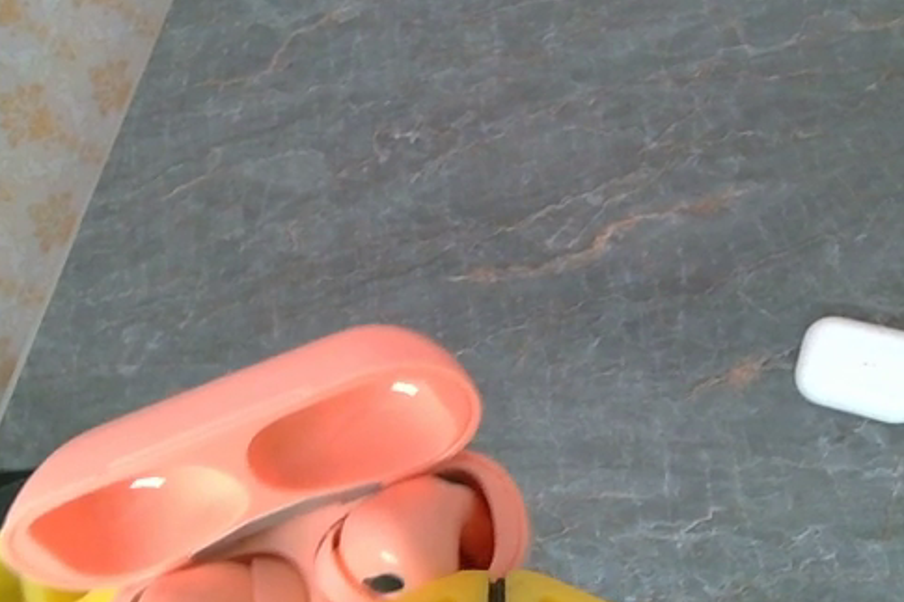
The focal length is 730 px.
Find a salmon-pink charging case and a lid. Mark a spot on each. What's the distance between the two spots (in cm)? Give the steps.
Salmon-pink charging case: at (202, 502), depth: about 9.4 cm
Lid: at (355, 412), depth: about 9.4 cm
Offset in the image plane: about 2.3 cm
Depth offset = 9.4 - 9.4 = 0.0 cm
Distance = sqrt(offset in the image plane^2 + depth offset^2) = sqrt(2.3^2 + 0.0^2) = 2.3 cm
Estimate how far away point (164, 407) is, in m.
0.090
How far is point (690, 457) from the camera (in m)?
0.378
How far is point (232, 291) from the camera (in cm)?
52.5
